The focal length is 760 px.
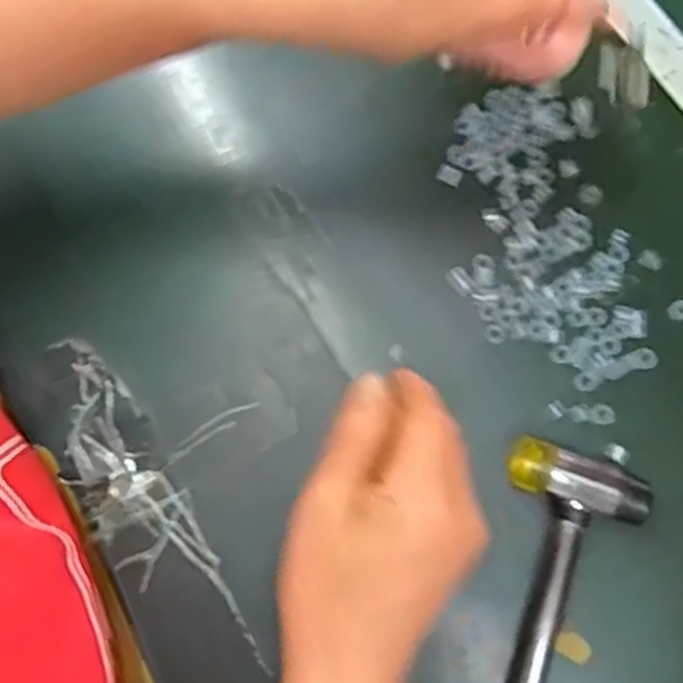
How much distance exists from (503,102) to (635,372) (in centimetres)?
16.1

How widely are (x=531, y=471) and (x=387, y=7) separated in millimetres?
217

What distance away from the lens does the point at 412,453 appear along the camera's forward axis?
324 millimetres

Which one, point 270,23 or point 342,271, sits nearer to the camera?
point 270,23

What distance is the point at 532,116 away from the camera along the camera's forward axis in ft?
1.345

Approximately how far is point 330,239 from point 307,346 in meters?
0.108

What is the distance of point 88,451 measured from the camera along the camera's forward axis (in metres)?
0.399

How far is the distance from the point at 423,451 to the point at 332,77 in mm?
232

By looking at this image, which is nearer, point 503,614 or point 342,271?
point 503,614

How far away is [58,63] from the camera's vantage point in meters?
0.306

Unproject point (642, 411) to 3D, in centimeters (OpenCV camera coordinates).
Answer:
(14.7, 3.1, 38.0)

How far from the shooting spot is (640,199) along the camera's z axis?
0.396 metres

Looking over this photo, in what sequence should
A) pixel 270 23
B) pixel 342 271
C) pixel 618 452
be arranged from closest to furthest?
pixel 270 23 < pixel 618 452 < pixel 342 271

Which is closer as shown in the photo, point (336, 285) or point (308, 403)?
point (308, 403)

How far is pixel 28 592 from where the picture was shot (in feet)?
0.952

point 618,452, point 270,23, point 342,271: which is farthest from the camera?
point 342,271

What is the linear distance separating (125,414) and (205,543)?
7.6 cm

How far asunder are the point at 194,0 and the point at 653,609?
33.0cm

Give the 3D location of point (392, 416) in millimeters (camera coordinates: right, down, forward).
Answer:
(22, 29, 333)

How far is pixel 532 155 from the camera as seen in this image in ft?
1.337

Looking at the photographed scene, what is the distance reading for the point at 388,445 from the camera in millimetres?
327

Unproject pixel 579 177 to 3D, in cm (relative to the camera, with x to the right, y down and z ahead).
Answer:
(13.0, -9.1, 40.3)

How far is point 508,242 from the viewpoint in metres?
0.402
